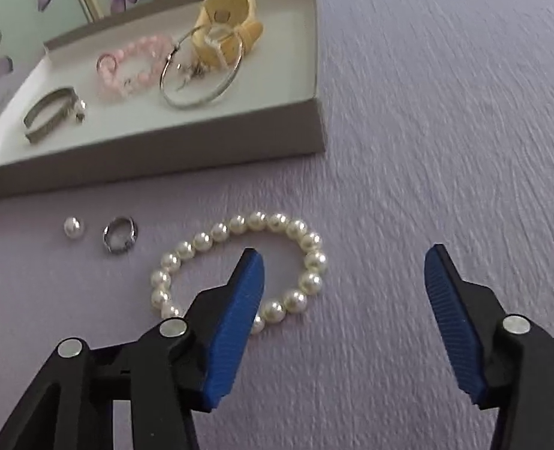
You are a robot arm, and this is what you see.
Input: Quick check: how far is the surface at (439, 54) from the surface at (481, 449) (cm)?
Output: My estimate is 23.0 centimetres.
Input: What is the depth value of the surface at (135, 155) (cm)?
Output: 18.8 centimetres or so.
Input: Measure the straight-line distance from the surface at (163, 303) to the surface at (217, 95). Answer in cm.
Output: My estimate is 13.7 centimetres.
Input: Tell me: the surface at (428, 198) or the surface at (41, 140), which is nearer the camera?
Output: I'd say the surface at (428, 198).
Input: distance camera the surface at (481, 449)
Answer in cm.
Output: It's roughly 9.8 centimetres from the lens.
Input: Which lies at the greater depth: the surface at (217, 95) or the surface at (163, 303)?
Output: The more distant is the surface at (217, 95).
Input: Distance of the surface at (439, 54) from the lens (cm)?
Output: It's roughly 21.1 centimetres from the lens.
